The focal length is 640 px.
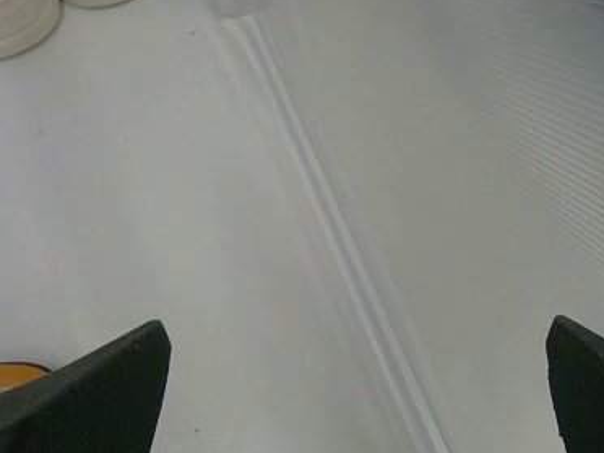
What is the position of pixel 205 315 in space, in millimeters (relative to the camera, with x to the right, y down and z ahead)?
(-61, 57, 410)

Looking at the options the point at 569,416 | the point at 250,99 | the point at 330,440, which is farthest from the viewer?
the point at 250,99

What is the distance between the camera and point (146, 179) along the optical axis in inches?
17.59

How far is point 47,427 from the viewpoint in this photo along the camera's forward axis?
0.312 ft

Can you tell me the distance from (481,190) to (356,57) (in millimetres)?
138

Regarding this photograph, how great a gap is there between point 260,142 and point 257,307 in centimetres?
12.0

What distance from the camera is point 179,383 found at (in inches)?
15.56

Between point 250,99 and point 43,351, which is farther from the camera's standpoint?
point 250,99

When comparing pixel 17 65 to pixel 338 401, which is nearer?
pixel 338 401

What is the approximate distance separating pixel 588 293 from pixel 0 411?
321 mm

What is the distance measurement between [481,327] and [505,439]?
71mm

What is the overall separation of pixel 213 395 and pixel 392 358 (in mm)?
113

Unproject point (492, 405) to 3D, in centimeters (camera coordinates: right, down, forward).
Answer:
(11.9, 11.1, 38.2)

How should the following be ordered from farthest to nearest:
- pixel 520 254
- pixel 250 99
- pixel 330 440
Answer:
pixel 250 99, pixel 520 254, pixel 330 440

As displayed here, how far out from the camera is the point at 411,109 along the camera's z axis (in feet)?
1.51

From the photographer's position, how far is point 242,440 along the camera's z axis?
1.251 feet

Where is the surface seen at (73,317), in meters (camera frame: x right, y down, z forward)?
(-0.143, 0.058, 0.413)

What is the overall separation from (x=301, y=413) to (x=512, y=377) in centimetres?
13.4

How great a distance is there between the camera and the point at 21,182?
1.473 ft

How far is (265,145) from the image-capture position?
0.45 metres

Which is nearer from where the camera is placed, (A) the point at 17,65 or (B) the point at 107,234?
(B) the point at 107,234

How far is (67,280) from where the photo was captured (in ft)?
1.38

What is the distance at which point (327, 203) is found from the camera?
1.429 feet
